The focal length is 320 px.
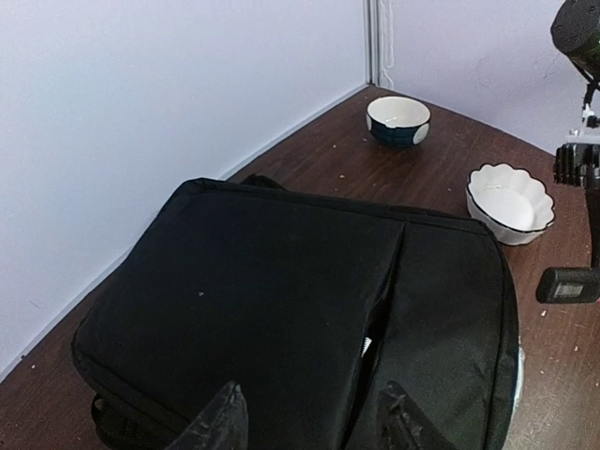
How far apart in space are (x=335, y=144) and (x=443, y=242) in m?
0.331

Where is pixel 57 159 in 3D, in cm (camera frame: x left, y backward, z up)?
(33.4, -32.1, 9.9)

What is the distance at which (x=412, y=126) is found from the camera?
0.506m

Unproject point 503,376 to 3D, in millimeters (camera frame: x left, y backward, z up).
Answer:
(-161, -207, -116)

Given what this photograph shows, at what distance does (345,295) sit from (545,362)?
0.870ft

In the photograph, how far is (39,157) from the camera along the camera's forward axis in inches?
11.79

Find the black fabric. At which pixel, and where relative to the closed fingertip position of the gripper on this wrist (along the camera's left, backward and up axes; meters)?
(280, 300), offset (0.022, -0.149, 0.002)

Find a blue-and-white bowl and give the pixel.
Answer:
[398, 120]

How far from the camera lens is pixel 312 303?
0.770 feet

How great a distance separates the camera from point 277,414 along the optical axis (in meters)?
0.197

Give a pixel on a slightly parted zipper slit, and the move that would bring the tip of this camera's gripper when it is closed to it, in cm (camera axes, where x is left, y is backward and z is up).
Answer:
(375, 329), offset (-5.0, -13.4, -1.9)

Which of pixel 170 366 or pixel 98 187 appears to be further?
pixel 98 187

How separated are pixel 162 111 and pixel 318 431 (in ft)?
1.479

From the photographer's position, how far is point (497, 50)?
0.490 metres

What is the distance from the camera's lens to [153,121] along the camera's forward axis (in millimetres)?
410

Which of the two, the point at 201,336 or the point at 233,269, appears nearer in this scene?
the point at 201,336

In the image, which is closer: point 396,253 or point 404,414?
point 404,414

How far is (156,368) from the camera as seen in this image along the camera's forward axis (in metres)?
0.228

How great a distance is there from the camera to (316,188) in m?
0.488

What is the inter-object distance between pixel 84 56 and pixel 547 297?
518 millimetres

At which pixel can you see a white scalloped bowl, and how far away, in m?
(510, 202), 0.395 m
